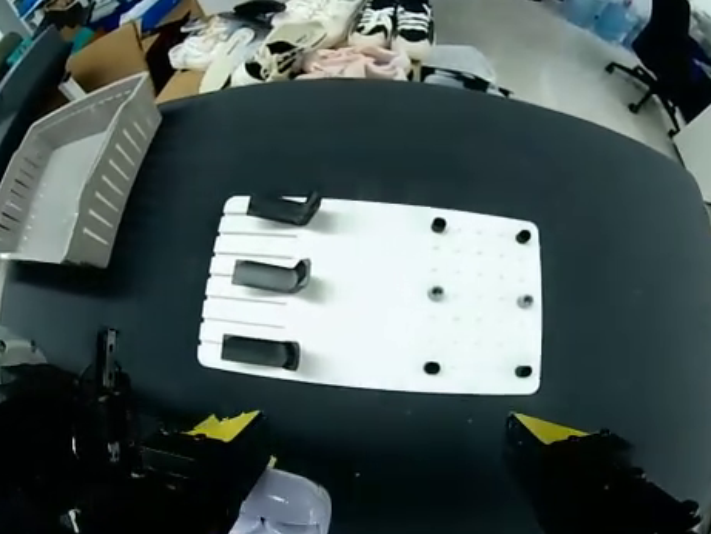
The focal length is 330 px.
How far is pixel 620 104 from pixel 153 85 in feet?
8.21

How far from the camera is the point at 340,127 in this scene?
0.33m

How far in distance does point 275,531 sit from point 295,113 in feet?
1.21

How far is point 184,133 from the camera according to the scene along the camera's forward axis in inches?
13.54

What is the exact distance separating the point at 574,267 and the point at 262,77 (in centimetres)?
70.2

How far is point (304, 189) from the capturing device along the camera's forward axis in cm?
30.5

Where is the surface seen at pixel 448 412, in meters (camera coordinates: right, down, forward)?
(0.075, 0.119, 0.240)

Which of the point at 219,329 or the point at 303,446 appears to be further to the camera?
the point at 219,329

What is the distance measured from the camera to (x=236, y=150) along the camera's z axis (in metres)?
0.33

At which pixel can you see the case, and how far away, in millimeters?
[284,511], 95 millimeters

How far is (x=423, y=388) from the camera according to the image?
0.789 feet

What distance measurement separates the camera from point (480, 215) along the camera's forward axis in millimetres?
278

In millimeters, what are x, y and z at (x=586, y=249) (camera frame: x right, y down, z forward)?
(235, -24, 273)

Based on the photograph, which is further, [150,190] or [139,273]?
[150,190]

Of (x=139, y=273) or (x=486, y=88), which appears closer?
(x=139, y=273)

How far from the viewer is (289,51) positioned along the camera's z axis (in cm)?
59.2

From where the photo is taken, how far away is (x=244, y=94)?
35.4cm

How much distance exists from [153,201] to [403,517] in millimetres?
410
